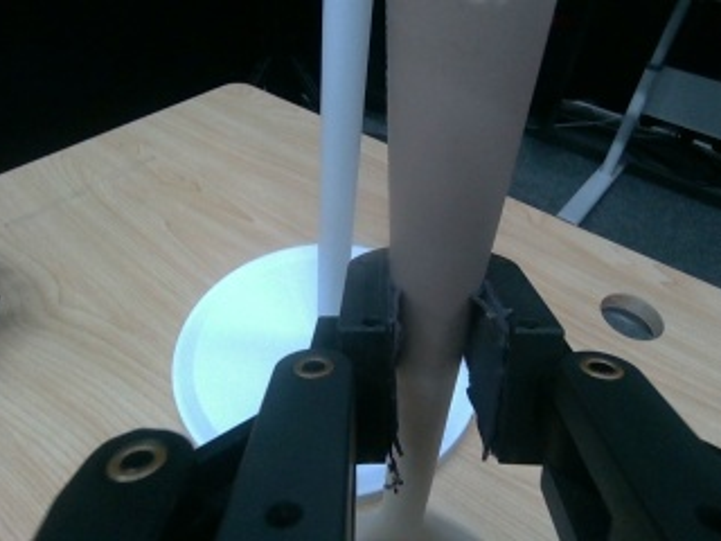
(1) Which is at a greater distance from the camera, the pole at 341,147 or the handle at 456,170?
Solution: The pole
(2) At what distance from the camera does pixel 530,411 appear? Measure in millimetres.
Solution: 78 mm
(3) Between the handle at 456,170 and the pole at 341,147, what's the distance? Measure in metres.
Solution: 0.172 m
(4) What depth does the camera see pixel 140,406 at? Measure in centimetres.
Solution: 31.6 cm
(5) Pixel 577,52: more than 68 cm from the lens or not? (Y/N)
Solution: Y
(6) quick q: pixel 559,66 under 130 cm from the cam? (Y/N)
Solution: N
